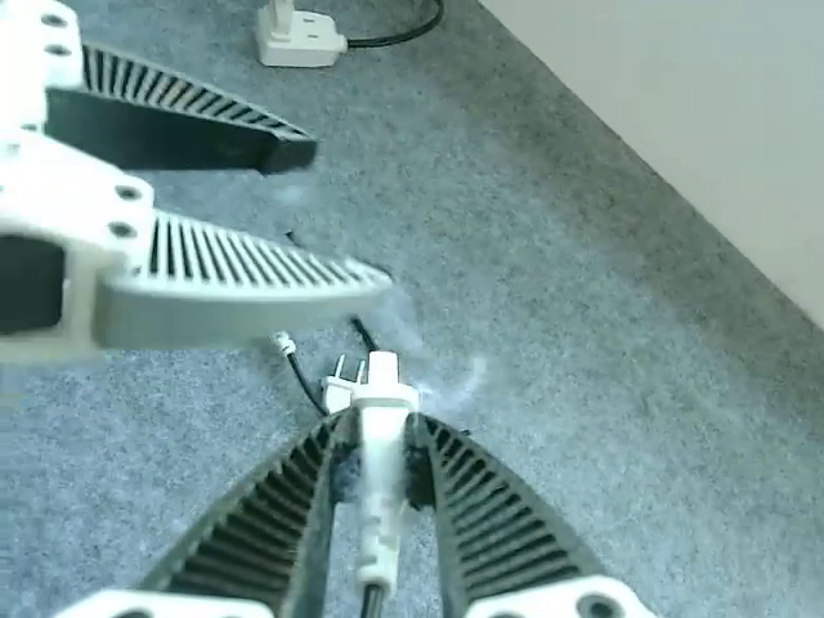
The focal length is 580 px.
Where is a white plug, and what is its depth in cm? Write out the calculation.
Position in the image: (304, 39)
Opposite edges: (256, 34), (339, 34)
Apparent size = 339 - 256 = 83 px
Physical size ≈ 5.0 cm
Distance = focal length × physical size / apparent size = 580 × 5.0 / 83 = 34.9 cm
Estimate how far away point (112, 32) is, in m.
0.325
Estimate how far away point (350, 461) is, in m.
0.121
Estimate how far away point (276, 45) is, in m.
0.352
